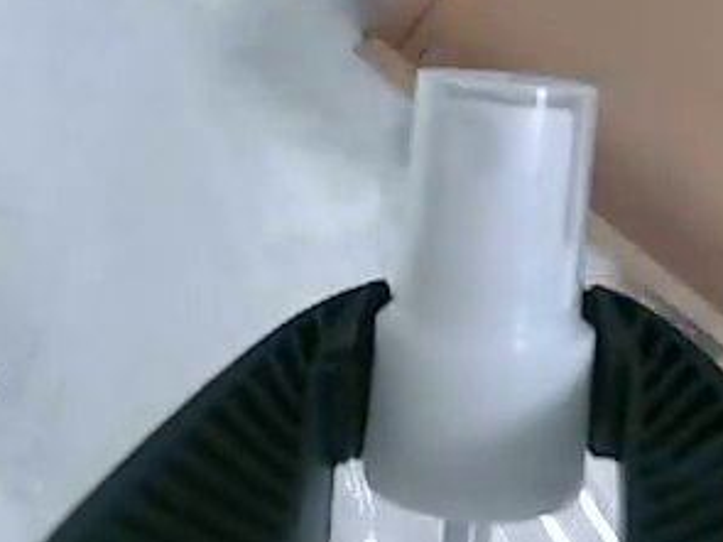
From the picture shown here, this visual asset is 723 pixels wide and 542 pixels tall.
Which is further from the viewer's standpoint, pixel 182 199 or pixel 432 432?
pixel 182 199

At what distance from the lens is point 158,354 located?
11.68 inches

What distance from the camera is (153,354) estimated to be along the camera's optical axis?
29.7cm

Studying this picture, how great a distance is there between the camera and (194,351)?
29.6 cm

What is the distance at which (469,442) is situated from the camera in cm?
12.0

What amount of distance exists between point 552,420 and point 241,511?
0.04 meters

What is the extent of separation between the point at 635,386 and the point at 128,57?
21.3 cm

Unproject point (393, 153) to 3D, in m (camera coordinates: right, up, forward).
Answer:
(0.008, 0.031, 0.289)

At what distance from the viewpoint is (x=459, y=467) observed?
12.0 cm

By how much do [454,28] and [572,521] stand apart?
0.13 metres

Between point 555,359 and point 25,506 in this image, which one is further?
point 25,506

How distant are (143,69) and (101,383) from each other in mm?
81

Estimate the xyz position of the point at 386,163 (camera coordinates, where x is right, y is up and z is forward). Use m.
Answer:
(0.006, 0.028, 0.289)

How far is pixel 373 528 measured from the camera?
0.29m

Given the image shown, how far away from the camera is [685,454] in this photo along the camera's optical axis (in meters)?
0.10

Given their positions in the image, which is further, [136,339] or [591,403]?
[136,339]

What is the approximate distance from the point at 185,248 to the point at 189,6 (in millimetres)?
63

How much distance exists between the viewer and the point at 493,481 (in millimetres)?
120

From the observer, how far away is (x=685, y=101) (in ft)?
0.90

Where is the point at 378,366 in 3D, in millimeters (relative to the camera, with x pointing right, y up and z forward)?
(2, -11, 125)

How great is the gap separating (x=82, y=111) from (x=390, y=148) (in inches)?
3.12
